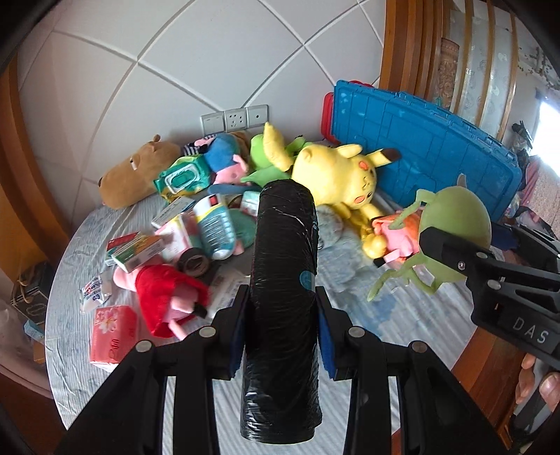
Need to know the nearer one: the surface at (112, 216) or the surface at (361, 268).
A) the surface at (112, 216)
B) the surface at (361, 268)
B
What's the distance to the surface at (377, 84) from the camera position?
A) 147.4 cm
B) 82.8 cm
B
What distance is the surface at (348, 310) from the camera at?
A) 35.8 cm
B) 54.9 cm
A
